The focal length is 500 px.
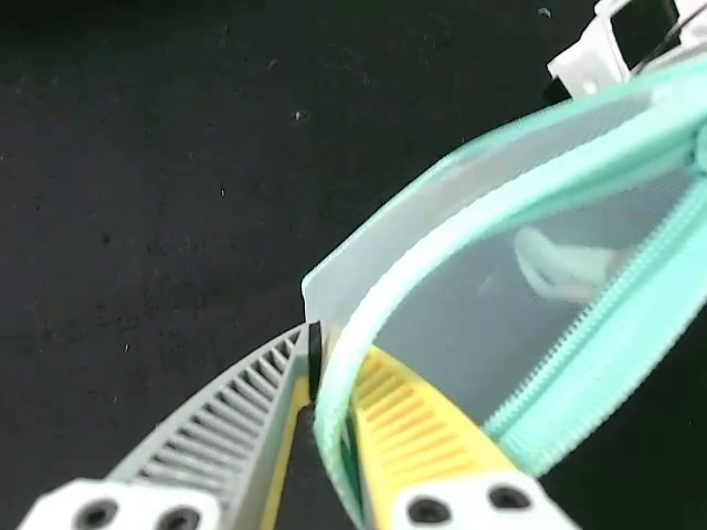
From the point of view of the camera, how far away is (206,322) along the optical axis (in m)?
0.272

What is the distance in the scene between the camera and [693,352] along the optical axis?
255mm

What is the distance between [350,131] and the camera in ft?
0.931

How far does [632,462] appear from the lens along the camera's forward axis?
0.249 m

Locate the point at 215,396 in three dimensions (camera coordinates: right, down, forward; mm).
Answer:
(-24, 27, 97)

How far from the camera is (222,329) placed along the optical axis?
0.271 m

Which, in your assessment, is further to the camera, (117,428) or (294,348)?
(117,428)

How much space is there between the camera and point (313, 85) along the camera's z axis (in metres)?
0.290

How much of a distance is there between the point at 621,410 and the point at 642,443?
0.018 m

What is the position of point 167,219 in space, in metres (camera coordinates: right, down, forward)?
(-0.098, -0.022, 0.283)

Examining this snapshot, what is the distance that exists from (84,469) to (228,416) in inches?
8.75

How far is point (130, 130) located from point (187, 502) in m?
0.266

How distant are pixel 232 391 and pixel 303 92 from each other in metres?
0.226

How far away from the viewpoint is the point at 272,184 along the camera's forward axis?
282mm

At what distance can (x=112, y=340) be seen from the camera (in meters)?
0.274

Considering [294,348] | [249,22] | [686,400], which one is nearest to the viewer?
[294,348]

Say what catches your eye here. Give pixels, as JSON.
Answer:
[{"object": "mint-green pouch", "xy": [497, 221]}]

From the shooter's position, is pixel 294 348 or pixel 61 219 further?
pixel 61 219
